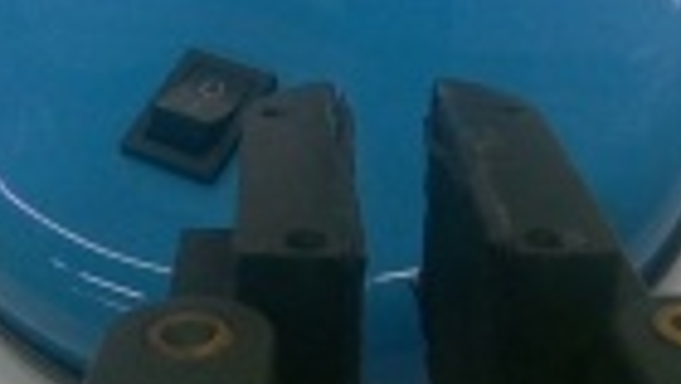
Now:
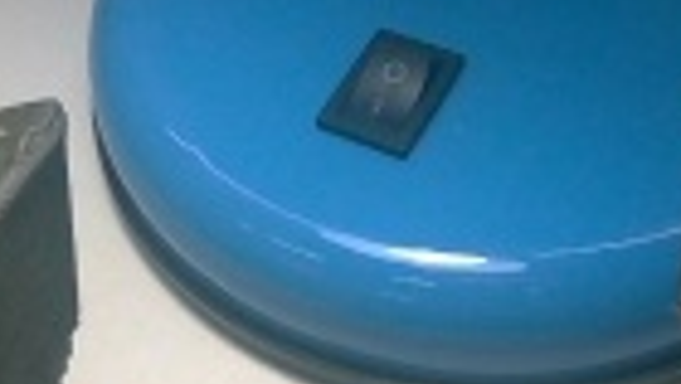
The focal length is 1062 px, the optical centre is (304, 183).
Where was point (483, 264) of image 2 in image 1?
hidden
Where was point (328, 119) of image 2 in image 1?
[134, 144]
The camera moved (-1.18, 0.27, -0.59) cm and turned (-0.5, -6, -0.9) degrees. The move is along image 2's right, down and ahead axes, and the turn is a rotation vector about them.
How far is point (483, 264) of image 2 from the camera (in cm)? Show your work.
In image 1: hidden, so can't triangulate
Depth by eye ≈ 14.8 cm
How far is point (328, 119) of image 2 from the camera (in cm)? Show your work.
In image 1: (134, 144)
Lens distortion: small
With the camera's turn undone = (134, 144) rotated by (0.5, 6, 0.9) degrees = (247, 133)
Shift in x = 247 - 328 = -81 px
Pixels from centre = 247 - 304 = -57 px
Depth = (focal length × move right - pixels from centre × move ahead) / shift = (1062 × (-1.18) - (-57) × (-0.59)) / (-81) = (-1253.16 - 33.63) / (-81) = -1286.79 / (-81) = 15.9 cm
